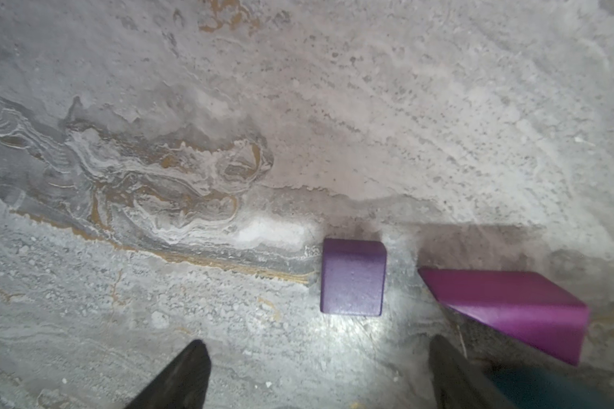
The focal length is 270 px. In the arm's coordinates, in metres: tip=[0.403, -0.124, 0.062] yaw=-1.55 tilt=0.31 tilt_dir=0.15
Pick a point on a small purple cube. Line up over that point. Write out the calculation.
Small purple cube: pixel (353, 278)
Spot straight below the gripper: (321, 301)
Offset right in the picture: about 0.014 m
Offset up in the picture: about 0.011 m
Picture right, in the arm's axes = (cos(yaw), sin(yaw)) = (cos(-1.55), sin(-1.55)) = (0.021, -1.000)
Picture up, in the arm's axes = (-sin(yaw), cos(yaw)) = (1.000, 0.021)
Move = offset right * picture right + offset up * picture up = 0.014 * (0.021, -1.000) + 0.011 * (1.000, 0.021) = (0.011, -0.014) m
New position = tip + move = (0.403, -0.124) + (0.011, -0.014) = (0.414, -0.138) m
Length of the move = sqrt(0.011^2 + (-0.014)^2) = 0.018 m
Lined up to begin with (within 0.02 m)? 0.018 < 0.02, so yes
